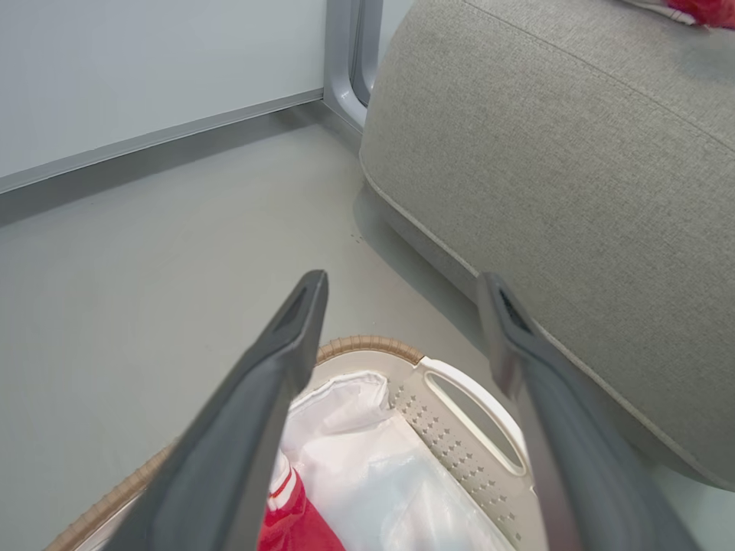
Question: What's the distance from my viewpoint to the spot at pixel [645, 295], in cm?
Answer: Estimated at 27.0 cm.

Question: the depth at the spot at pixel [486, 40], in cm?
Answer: It's 29.1 cm away.

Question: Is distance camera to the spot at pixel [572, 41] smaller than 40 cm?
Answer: Yes.

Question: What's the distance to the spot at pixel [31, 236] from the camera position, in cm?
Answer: Somewhere near 47.2 cm.

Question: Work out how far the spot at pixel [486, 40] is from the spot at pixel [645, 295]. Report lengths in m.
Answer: Best guess: 0.241 m.

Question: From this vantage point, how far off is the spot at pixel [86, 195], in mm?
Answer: Close to 523 mm.

